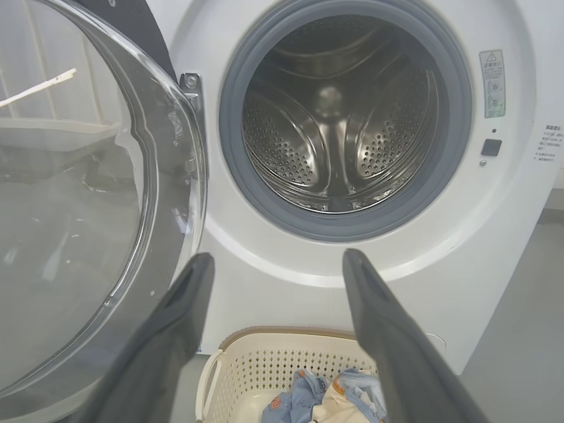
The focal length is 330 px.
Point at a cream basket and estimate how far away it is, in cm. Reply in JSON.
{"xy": [248, 383], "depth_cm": 55.3}
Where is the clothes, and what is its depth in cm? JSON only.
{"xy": [327, 416], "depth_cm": 45.4}
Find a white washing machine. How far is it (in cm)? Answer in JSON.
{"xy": [499, 250], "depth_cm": 47.0}
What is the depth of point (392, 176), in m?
0.472
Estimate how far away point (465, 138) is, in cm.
42.3
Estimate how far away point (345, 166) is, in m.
0.478
